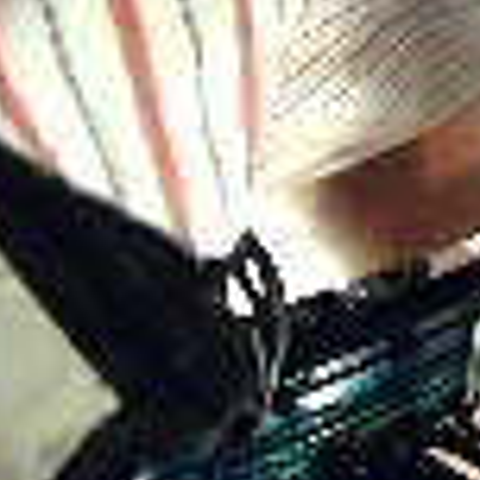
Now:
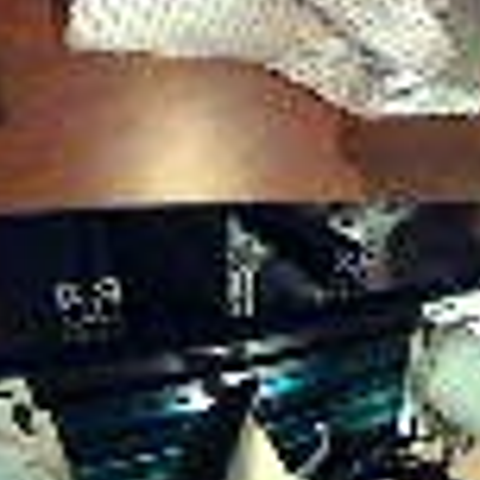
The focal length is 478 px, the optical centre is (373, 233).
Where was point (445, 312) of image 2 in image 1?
out of view
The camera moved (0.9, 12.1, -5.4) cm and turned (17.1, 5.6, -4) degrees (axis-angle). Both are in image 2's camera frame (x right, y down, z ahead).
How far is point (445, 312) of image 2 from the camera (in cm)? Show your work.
In image 1: out of view, so can't triangulate
Depth by eye ≈ 48.0 cm
